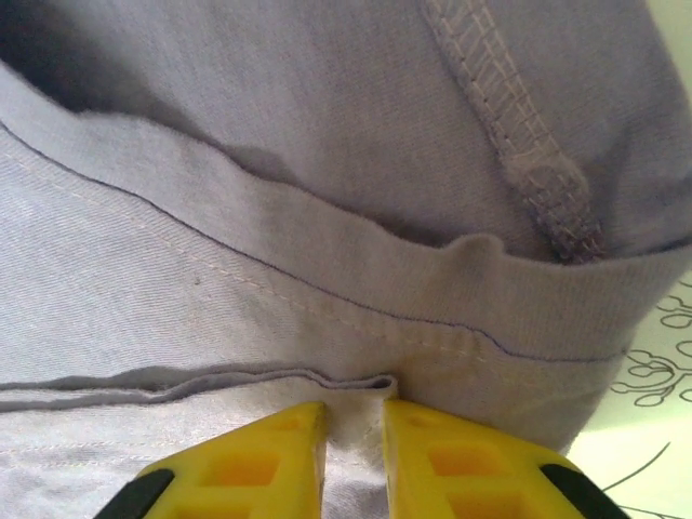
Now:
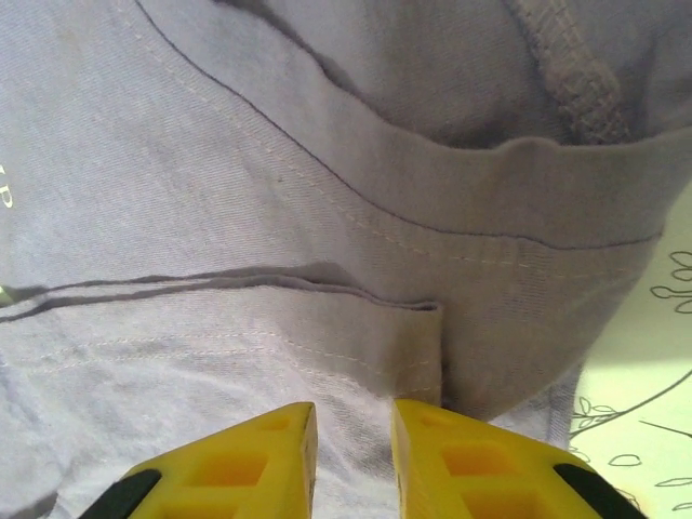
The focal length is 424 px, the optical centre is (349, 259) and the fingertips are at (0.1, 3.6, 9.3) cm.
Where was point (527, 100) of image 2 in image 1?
[489, 191]
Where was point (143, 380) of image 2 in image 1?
[78, 482]
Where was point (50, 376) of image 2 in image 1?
out of view
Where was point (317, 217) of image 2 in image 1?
[252, 312]
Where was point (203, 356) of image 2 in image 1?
[141, 460]
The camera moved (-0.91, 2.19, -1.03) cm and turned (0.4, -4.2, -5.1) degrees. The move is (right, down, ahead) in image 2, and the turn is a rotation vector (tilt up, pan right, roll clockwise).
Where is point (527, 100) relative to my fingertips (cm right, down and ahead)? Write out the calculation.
In image 1: (489, 191)
Lens distortion: small
Corrected for the turn = (489, 191) rotated by (-0.4, 4.2, 5.1) degrees = (530, 207)
Shift in y = 207 - 100 = 107 px
Pixels from centre = 207 - 259 = -52 px
Depth = (focal length · move down - pixels from centre · move ahead) / shift = (424 · 2.19 - (-52) · (-1.03)) / 107 = (928.56 - 53.56) / 107 = 875 / 107 = 8.2 cm
Right of the camera = (x - centre x) · depth / focal length = (527 - 349) · 8.2 / 424 = 3.4 cm
Down from the camera = (y - centre y) · depth / focal length = (100 - 259) · 8.2 / 424 = -3.1 cm
Offset = (right, down, depth) - fingertips = (3.4, -3.1, 8.2) - (0.1, 3.6, 9.3) = (3.3, -6.7, -1.1) cm
Would the fingertips close on that exact spot? no
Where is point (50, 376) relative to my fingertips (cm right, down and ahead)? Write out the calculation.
In image 1: out of view, so can't triangulate
Depth ≈ 15.7 cm
Right of the camera ≈ -11.3 cm
Down from the camera ≈ 4.4 cm
Offset = (right, down, depth) - fingertips = (-11.3, 4.4, 15.7) - (0.1, 3.6, 9.3) = (-11.4, 0.8, 6.4) cm
Would the fingertips close on that exact spot? no
